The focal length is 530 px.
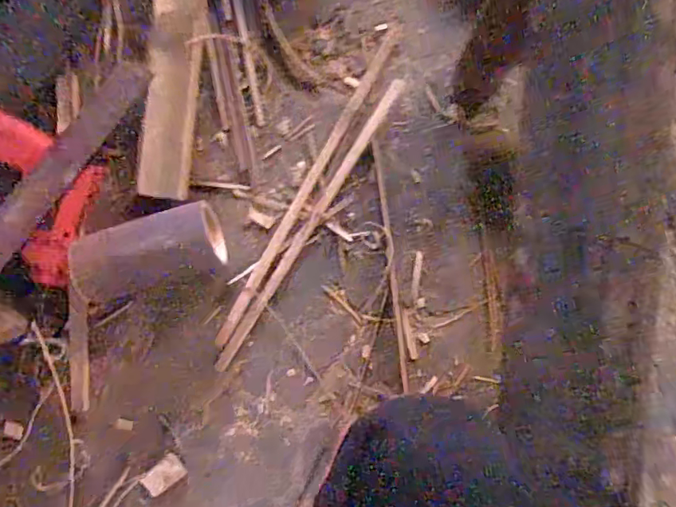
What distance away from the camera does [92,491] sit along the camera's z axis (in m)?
0.646

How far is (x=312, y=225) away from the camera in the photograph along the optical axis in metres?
0.640

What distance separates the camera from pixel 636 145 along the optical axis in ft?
2.058

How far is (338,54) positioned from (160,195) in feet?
0.906

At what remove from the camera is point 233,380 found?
0.657 meters

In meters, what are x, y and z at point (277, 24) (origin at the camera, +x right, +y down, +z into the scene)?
(-0.075, -0.280, 0.644)

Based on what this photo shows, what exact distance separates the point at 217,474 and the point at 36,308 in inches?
11.83

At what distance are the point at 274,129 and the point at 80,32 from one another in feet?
0.817

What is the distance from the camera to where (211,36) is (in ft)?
2.073

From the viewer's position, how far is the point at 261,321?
2.120 feet

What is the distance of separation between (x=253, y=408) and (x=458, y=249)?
0.324 m

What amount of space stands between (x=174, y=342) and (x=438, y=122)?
0.423 meters

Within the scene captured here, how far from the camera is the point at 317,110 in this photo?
0.645 metres

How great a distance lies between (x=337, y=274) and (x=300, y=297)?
0.179ft

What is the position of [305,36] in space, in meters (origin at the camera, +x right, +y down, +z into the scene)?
(-0.040, -0.268, 0.649)

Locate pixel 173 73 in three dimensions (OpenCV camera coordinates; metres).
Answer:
(-0.197, -0.215, 0.630)

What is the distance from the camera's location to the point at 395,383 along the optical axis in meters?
0.638

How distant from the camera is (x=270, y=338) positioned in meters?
0.649
